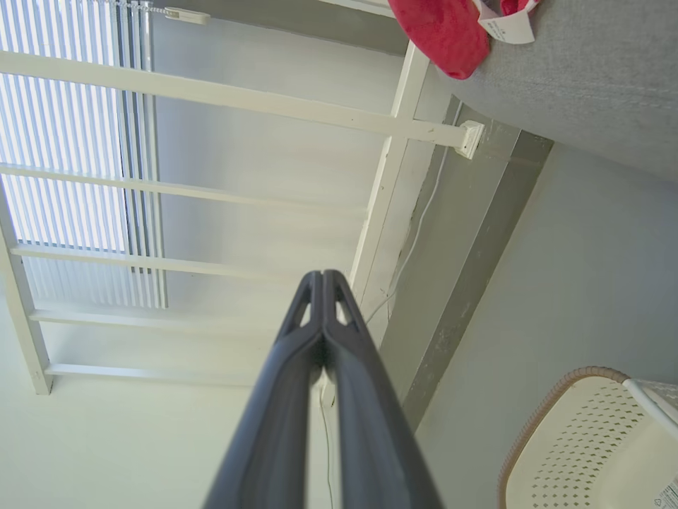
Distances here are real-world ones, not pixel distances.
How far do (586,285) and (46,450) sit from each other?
1.275 metres

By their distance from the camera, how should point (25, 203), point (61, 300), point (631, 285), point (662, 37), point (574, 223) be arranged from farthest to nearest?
point (61, 300) > point (25, 203) > point (574, 223) > point (631, 285) > point (662, 37)

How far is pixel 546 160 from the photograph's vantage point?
600 mm

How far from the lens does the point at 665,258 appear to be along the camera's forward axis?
0.424m

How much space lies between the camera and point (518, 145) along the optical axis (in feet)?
2.159

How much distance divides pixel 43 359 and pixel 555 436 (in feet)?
3.814

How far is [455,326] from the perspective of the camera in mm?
803

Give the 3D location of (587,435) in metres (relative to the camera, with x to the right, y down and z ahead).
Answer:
(0.329, 0.240, 0.471)

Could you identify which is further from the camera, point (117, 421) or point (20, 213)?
point (117, 421)

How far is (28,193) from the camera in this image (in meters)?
0.751

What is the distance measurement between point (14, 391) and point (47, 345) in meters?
0.143

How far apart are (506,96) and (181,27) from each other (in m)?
0.772

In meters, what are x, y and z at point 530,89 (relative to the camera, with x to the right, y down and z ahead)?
(0.130, -0.113, 0.243)

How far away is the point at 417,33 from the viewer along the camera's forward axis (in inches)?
11.72

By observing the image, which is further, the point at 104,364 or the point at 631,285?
the point at 104,364

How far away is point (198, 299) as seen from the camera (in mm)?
1040

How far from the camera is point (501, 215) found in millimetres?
691

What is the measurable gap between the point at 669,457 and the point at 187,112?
38.82 inches

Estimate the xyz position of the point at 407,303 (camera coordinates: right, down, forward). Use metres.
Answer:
(0.169, 0.121, 0.870)

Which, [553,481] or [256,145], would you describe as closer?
[553,481]

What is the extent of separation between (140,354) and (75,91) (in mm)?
722

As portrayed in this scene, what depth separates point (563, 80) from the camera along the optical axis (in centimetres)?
20.6

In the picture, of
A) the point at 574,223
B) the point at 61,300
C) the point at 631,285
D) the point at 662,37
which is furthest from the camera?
the point at 61,300
